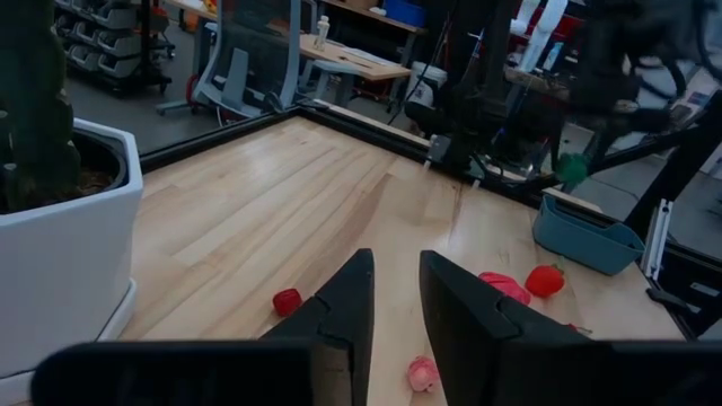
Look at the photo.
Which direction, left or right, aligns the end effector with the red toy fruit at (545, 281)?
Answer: right
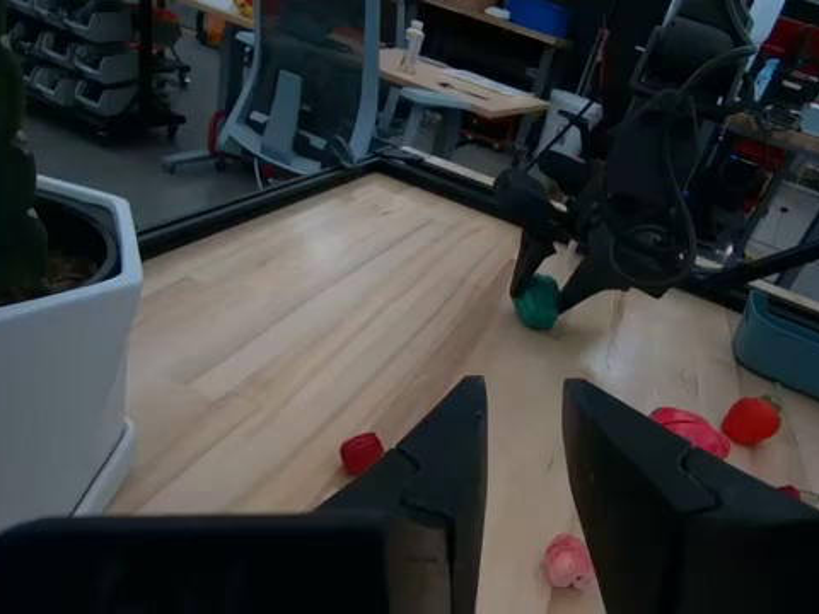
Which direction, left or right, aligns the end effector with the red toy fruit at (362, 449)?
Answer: left
